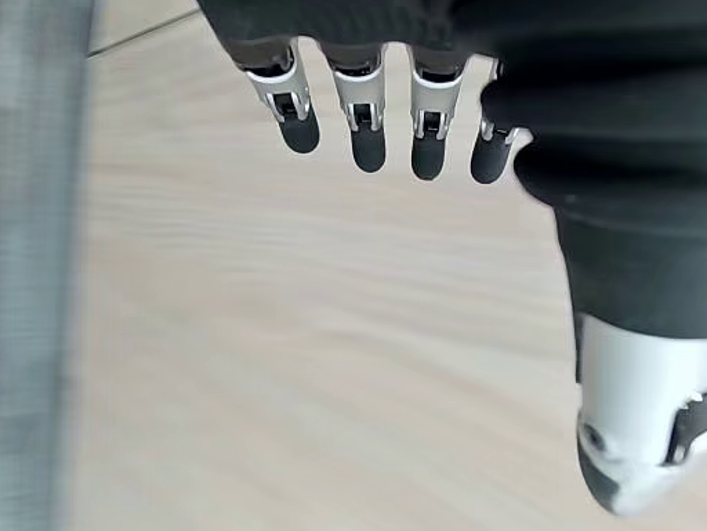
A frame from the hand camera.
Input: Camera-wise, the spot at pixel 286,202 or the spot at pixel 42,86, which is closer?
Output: the spot at pixel 286,202
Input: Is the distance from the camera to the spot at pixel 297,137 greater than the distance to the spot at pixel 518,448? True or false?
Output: false
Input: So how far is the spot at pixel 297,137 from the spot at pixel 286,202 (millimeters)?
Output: 246 mm
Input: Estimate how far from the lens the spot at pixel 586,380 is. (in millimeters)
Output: 69 mm
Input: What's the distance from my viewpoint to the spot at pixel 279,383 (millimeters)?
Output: 420 mm
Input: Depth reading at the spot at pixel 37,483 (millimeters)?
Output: 648 mm
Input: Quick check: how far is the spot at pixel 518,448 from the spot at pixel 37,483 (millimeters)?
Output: 681 mm
